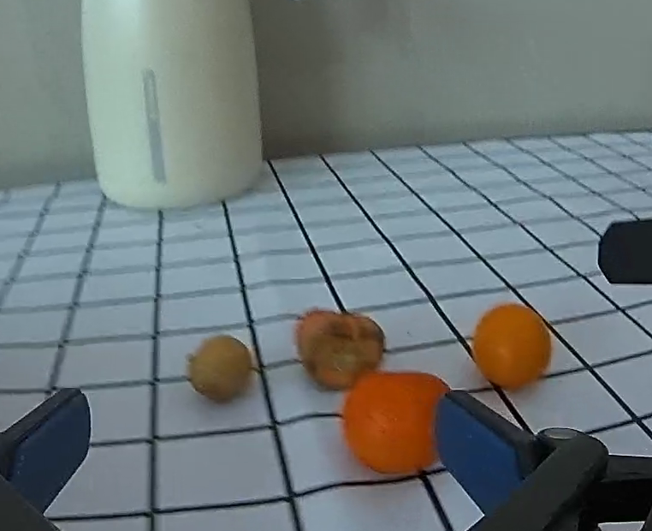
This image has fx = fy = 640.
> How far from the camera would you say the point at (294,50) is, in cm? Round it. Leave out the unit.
57
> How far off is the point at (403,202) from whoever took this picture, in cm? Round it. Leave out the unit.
47
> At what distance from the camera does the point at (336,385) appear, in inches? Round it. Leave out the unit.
10
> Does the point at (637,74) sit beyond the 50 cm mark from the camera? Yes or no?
yes
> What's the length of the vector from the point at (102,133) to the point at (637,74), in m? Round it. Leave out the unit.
0.58
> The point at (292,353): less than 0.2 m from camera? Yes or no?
no
